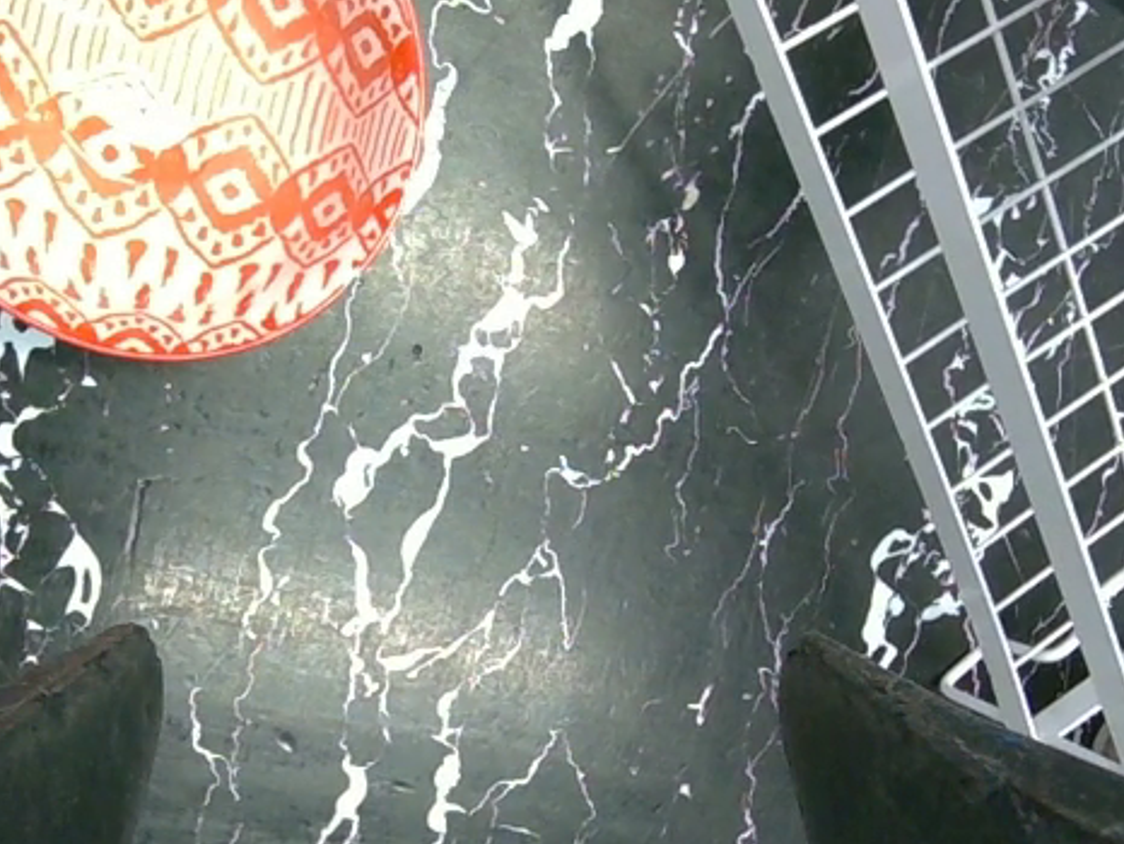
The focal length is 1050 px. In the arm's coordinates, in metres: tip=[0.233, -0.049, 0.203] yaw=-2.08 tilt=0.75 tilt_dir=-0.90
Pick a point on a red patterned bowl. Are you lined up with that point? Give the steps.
Red patterned bowl: pixel (143, 95)
Spot straight below the gripper: (269, 469)
Gap right in the image ≈ -0.034 m
Gap up in the image ≈ 0.101 m
Image right, in the arm's axes = (cos(yaw), sin(yaw)) = (cos(-2.08), sin(-2.08)) = (-0.487, -0.873)
Image up, in the arm's axes = (-sin(yaw), cos(yaw)) = (0.873, -0.487)
Move = gap right · image right + gap up · image up = -0.034 · (-0.487, -0.873) + 0.101 · (0.873, -0.487) = (0.105, -0.020) m
Target = tip + move = (0.233, -0.049) + (0.105, -0.020) = (0.338, -0.069) m
Length of the move = √(0.105² + (-0.020)²) = 0.107 m
Lined up (within 0.02 m)? 0.107 ≥ 0.02, so no
